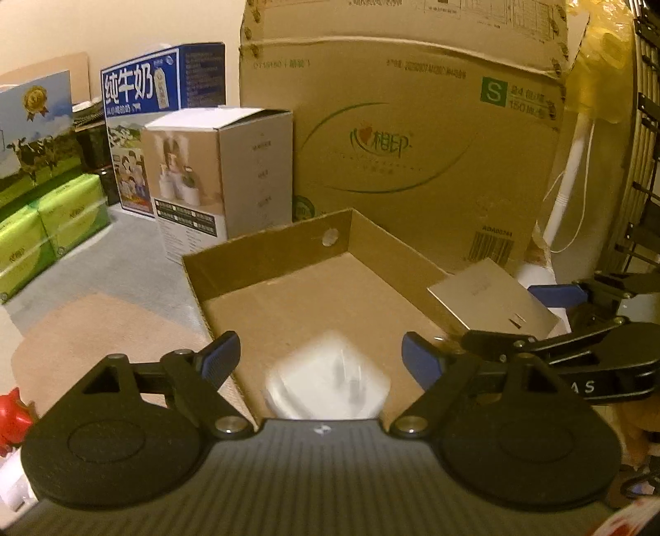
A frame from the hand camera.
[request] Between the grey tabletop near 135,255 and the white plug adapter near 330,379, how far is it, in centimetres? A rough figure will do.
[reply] 33cm
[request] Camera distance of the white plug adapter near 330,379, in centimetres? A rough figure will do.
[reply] 22cm
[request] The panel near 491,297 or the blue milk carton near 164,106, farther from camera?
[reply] the blue milk carton
